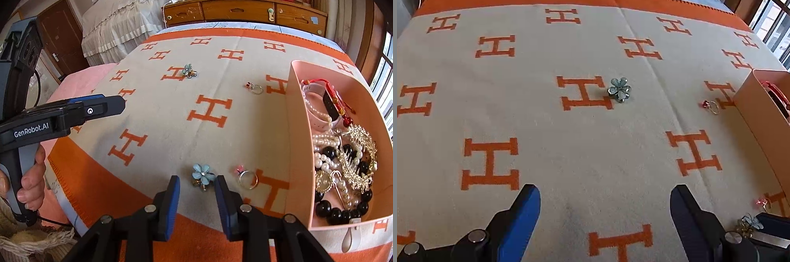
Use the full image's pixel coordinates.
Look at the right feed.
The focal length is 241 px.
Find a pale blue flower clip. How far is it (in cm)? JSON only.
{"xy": [620, 90], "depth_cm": 22.1}
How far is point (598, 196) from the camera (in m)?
0.169
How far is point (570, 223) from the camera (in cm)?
15.4
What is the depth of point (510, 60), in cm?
23.6
